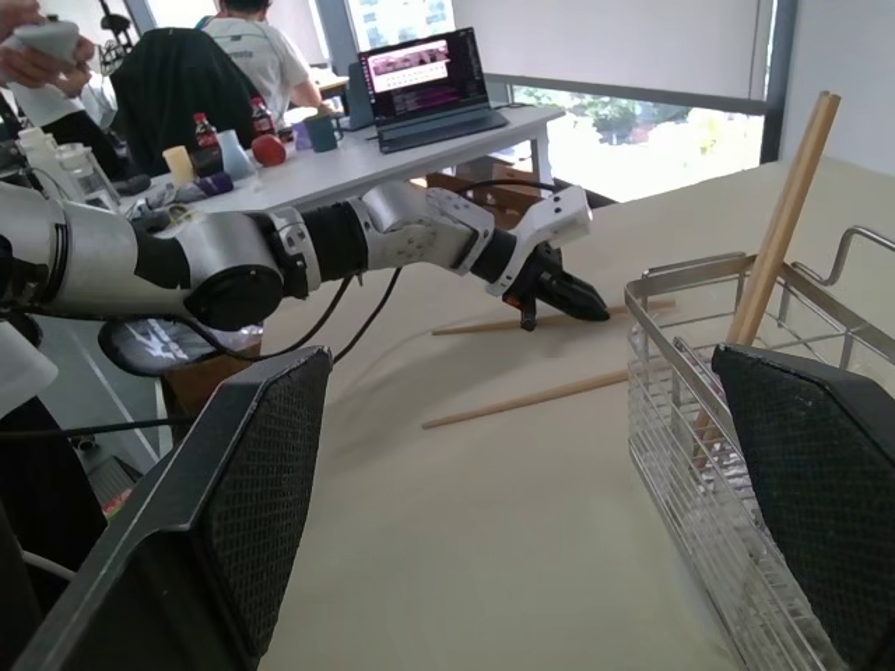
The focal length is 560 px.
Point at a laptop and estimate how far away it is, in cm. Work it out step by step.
Pixel: (427, 91)
Endpoints: (371, 103), (482, 77)
Apparent size = √((482 - 371)² + (103 - 77)²) = 114 px
Actual size ≈ 29.9 cm
Distance from the camera = focal length · actual size / apparent size = 560 · 29.9 / 114 = 146.9 cm
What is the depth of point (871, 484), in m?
0.065
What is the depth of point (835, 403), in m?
0.069
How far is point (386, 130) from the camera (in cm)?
145.2
